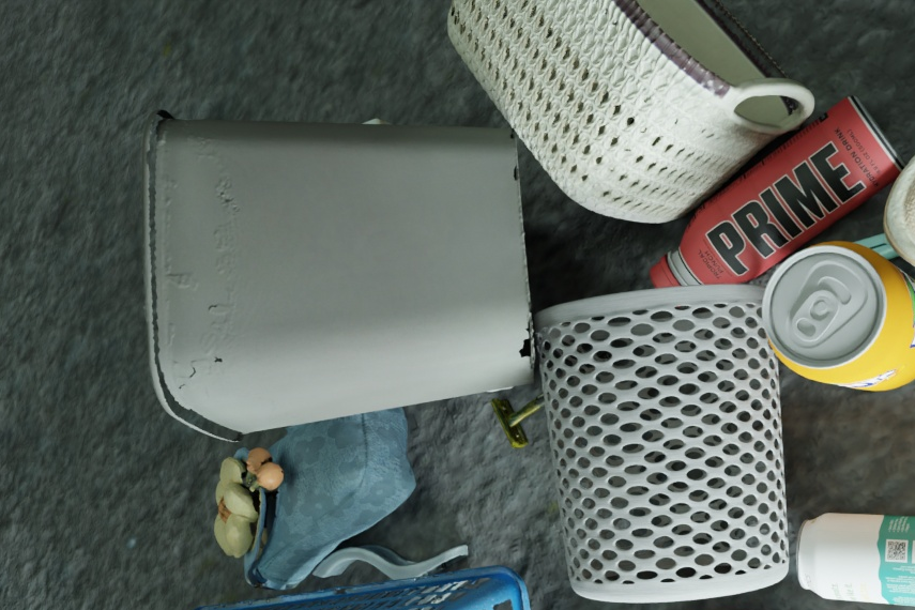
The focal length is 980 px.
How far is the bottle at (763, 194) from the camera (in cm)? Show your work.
Endpoints: (659, 287), (879, 130)
Actual size ~ 18.2 cm
Size in the image = sqrt((879 - 659)**2 + (287 - 130)**2) = 270 px
Depth = focal length * actual size / size in the image = 980 * 18.2 / 270 = 66.1 cm
